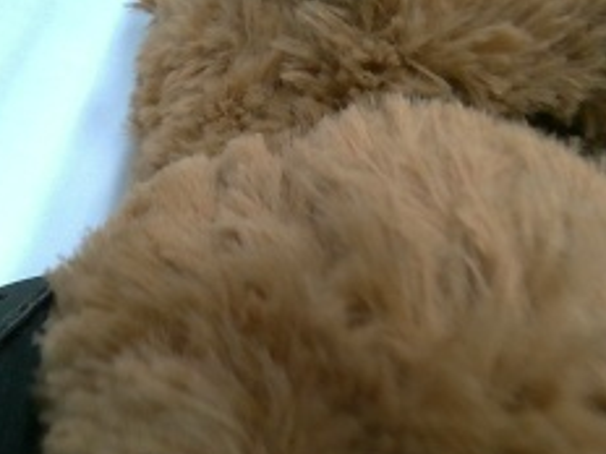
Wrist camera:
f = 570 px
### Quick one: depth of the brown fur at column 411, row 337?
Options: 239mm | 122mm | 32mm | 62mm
62mm

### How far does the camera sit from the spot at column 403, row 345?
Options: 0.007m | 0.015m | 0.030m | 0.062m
0.062m

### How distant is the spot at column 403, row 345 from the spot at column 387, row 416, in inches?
0.3in

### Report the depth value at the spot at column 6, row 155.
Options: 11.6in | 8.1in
8.1in

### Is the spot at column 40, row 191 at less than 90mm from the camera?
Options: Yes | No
No

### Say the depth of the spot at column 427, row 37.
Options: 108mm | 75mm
108mm

